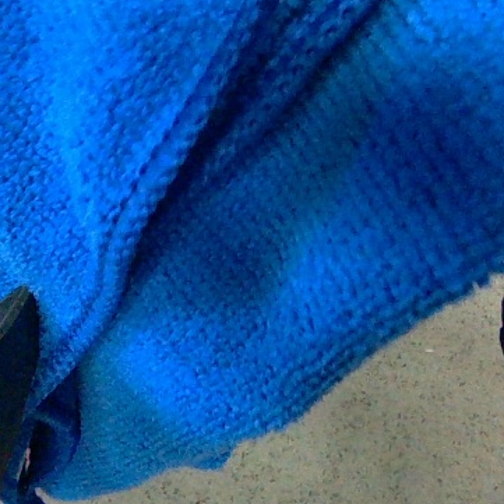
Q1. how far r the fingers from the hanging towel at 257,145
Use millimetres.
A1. roughly 39 mm

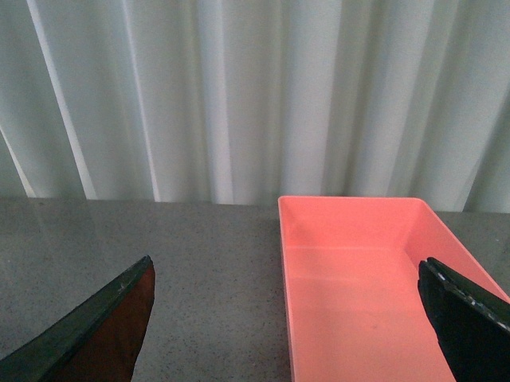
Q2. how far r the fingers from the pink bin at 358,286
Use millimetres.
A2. roughly 434 mm

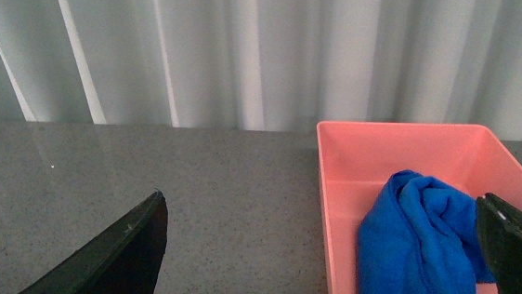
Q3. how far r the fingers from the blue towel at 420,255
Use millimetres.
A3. roughly 317 mm

